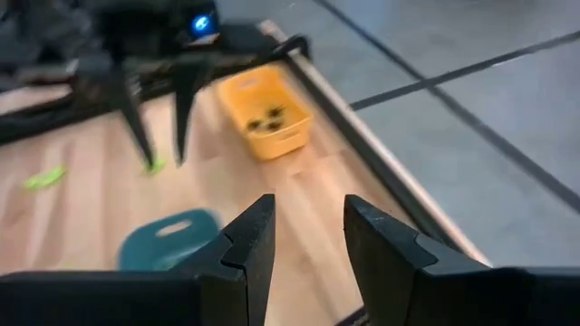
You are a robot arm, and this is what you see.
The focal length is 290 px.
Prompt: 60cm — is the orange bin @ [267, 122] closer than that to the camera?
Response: yes

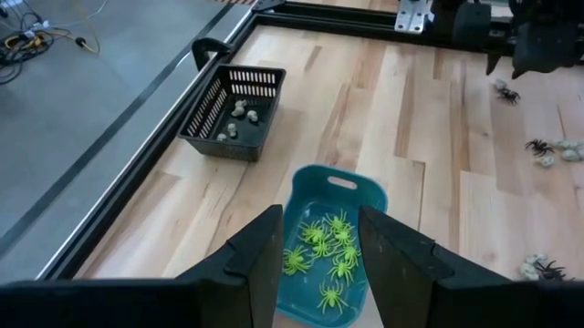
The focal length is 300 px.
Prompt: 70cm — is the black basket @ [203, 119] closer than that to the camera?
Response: yes

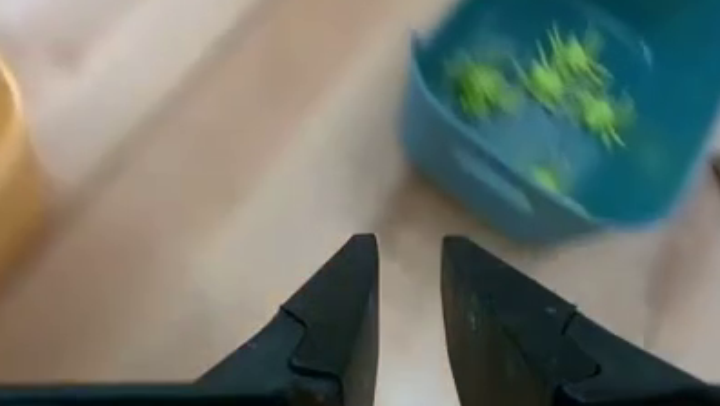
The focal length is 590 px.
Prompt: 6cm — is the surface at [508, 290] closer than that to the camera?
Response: no

